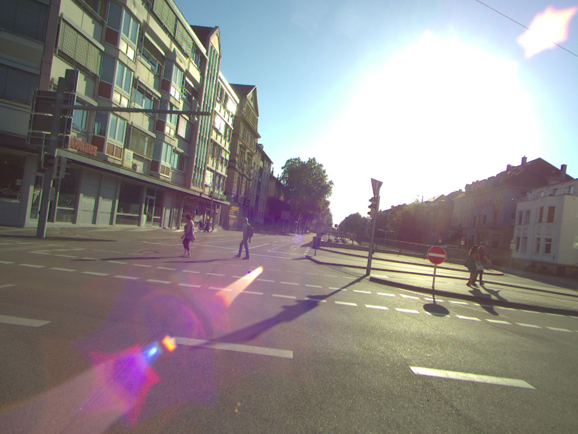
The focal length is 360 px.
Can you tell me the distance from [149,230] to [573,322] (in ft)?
80.8

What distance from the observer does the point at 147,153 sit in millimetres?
27212

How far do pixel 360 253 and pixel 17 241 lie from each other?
23745 mm

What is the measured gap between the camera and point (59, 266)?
27.8ft

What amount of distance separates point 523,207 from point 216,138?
139 ft

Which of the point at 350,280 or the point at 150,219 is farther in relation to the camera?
the point at 150,219

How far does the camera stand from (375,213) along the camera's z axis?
580 inches

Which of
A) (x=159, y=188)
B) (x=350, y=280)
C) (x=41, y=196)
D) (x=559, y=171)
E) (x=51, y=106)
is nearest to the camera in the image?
(x=350, y=280)

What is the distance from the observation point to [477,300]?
10446mm

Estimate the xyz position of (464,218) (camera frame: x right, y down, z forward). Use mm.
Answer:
(37989, 240, 75039)

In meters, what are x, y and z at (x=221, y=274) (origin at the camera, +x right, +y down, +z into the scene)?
(-1.87, 1.55, 10.03)

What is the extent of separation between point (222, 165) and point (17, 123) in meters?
27.9

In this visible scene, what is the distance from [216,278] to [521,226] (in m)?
51.9

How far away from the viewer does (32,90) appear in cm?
1660

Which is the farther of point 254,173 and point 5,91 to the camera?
point 254,173

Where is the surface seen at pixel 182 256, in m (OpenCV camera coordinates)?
(-4.01, 1.45, 13.66)

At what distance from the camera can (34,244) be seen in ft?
39.9

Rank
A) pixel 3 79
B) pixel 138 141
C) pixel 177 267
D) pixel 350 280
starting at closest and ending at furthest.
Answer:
pixel 177 267
pixel 350 280
pixel 3 79
pixel 138 141

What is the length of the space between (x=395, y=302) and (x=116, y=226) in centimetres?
2105

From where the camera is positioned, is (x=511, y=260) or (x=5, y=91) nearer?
(x=5, y=91)

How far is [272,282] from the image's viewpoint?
974 centimetres

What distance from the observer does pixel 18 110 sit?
16.5 meters

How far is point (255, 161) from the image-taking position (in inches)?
2721
